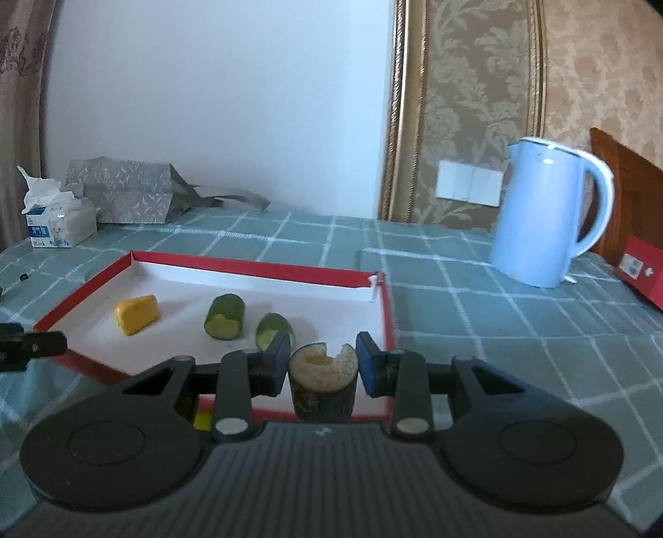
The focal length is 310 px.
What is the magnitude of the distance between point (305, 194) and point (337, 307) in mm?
526

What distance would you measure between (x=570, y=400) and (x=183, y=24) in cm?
110.4

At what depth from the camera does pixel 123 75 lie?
2.220 ft

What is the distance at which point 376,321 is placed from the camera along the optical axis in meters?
0.302

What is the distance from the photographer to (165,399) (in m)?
0.062

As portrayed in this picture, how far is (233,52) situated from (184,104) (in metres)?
0.198

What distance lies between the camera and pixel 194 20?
61.2 centimetres

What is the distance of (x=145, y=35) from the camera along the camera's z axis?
625 millimetres

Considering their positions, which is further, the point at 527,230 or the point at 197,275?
the point at 527,230

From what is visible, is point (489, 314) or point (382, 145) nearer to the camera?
point (489, 314)

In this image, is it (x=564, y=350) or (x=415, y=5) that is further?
(x=415, y=5)

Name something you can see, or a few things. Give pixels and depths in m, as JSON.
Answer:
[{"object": "hollowed dark-green cucumber stump", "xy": [323, 383], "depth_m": 0.111}]

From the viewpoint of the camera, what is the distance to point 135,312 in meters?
0.250

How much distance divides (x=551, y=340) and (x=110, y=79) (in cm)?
122.4

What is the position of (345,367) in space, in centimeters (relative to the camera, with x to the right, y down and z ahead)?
(0.9, 4.1, 11.6)

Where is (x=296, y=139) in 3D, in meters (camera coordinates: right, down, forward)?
(-0.063, -0.311, 0.741)

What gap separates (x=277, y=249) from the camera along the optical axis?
18.29 inches

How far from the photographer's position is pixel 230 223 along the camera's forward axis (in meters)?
0.558
